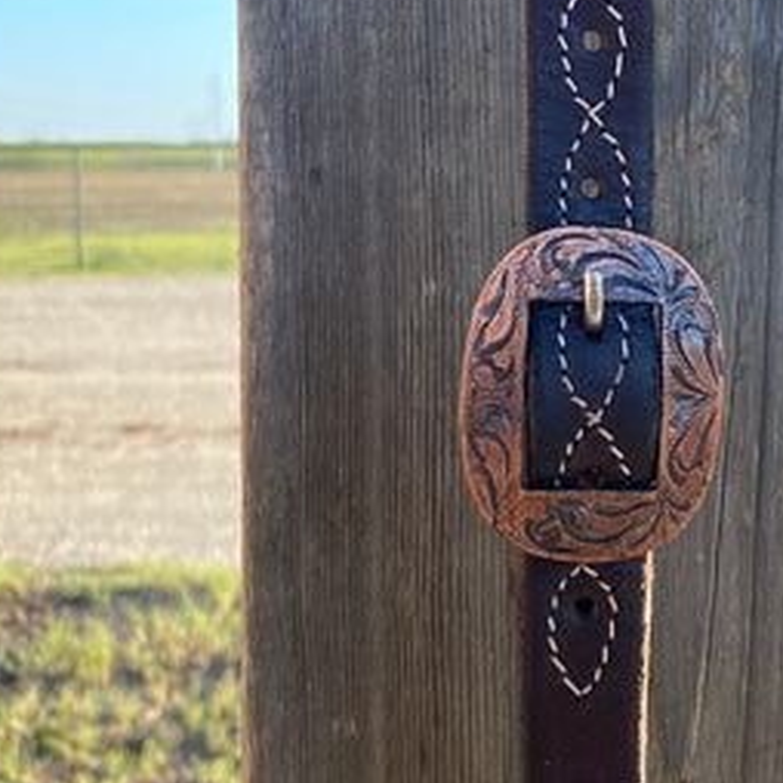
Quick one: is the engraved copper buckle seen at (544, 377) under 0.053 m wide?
yep

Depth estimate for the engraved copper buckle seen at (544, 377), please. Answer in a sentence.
The distance from the camera to the engraved copper buckle seen at (544, 377) is 31.3 cm.

